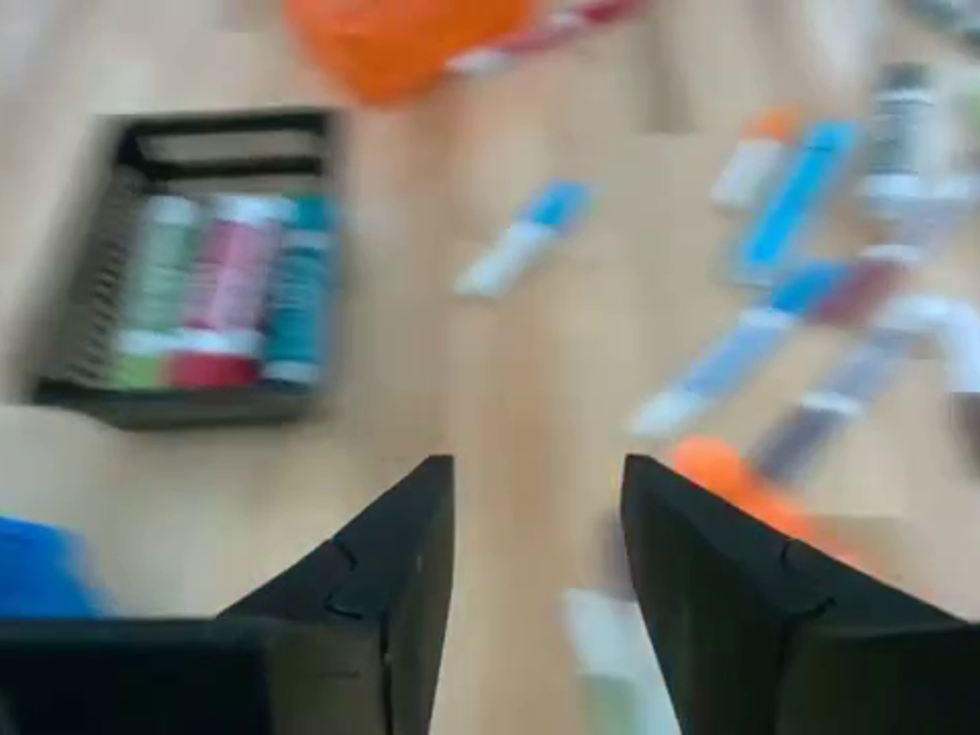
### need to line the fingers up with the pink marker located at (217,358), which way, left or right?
left

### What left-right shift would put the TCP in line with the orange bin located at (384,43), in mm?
left by 64 mm

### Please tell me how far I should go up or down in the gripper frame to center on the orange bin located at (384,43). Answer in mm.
up by 102 mm

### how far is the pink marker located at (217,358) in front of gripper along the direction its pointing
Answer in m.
0.169 m

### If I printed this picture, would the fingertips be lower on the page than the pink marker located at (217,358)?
yes

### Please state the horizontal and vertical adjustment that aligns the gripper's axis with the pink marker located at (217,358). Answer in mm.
left by 123 mm and down by 34 mm

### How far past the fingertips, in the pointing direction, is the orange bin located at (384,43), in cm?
30.1 cm

